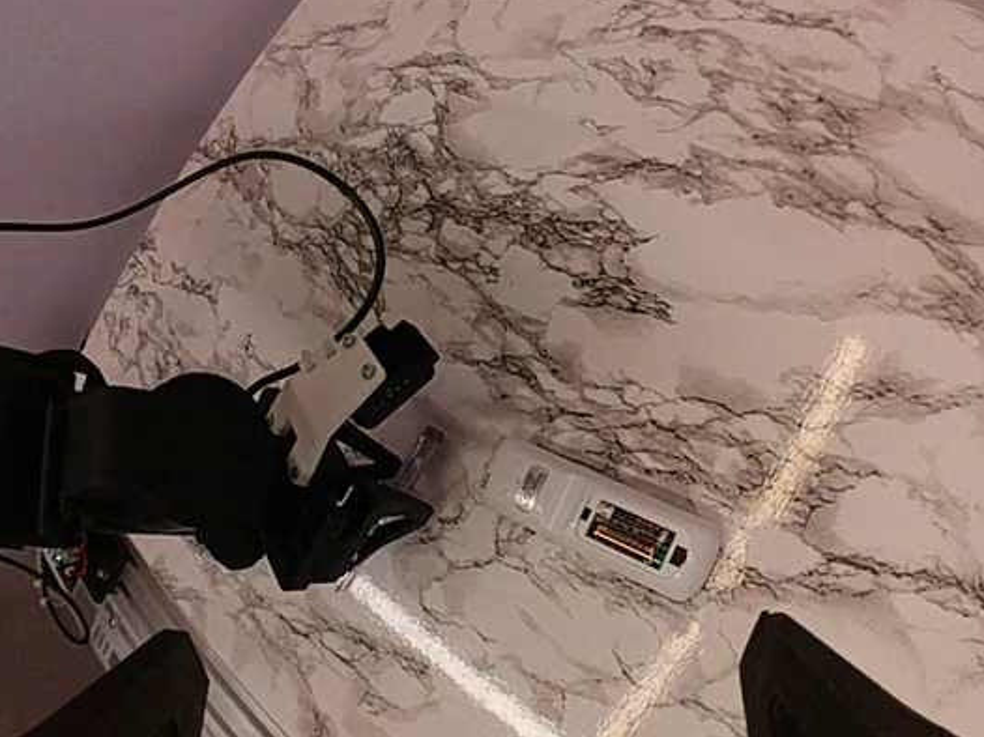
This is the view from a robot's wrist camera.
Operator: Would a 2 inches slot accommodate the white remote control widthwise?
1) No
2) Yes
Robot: 2) Yes
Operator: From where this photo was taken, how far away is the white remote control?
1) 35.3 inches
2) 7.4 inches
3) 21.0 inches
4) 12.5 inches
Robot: 4) 12.5 inches
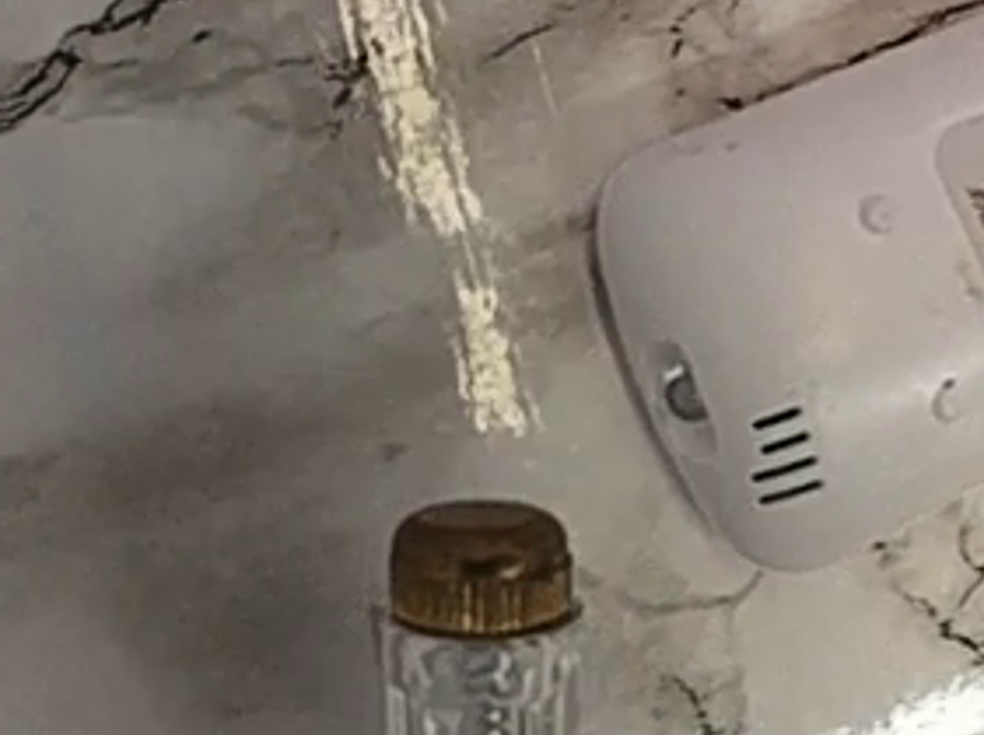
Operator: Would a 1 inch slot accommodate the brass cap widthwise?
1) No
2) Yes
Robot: 2) Yes
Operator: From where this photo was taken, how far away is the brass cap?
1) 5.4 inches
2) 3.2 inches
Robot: 2) 3.2 inches
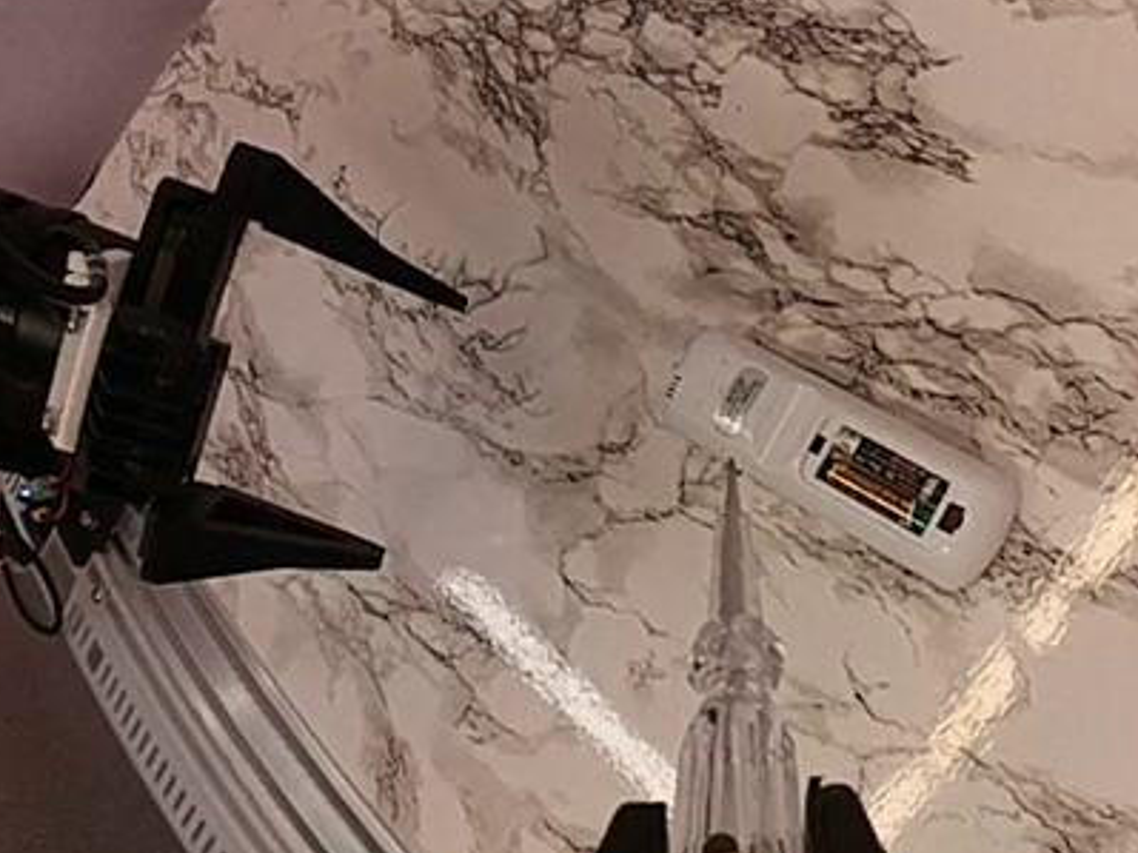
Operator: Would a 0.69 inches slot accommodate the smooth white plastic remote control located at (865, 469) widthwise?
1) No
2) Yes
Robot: 1) No
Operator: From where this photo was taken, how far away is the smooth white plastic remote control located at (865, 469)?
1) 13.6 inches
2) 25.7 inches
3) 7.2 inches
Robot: 1) 13.6 inches
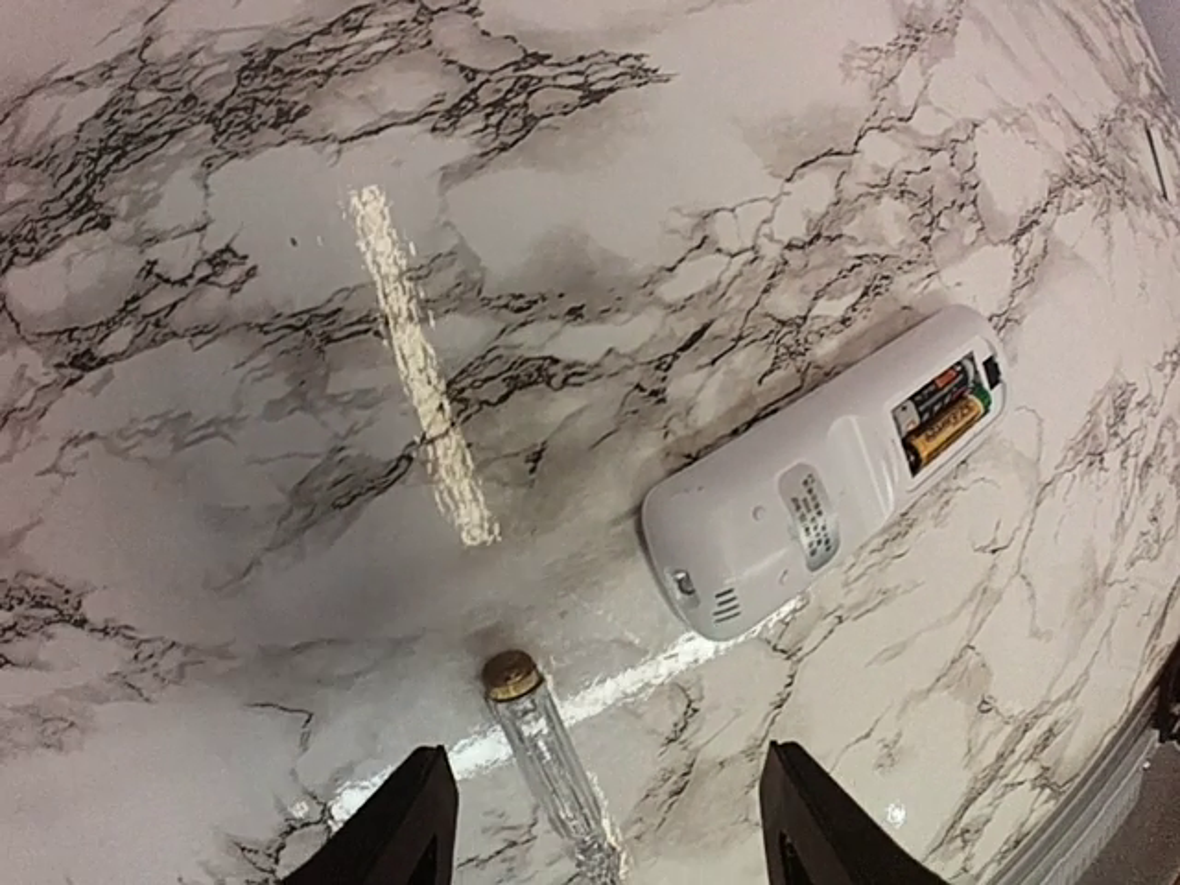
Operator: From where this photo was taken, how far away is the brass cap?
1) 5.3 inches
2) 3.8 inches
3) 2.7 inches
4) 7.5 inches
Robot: 1) 5.3 inches
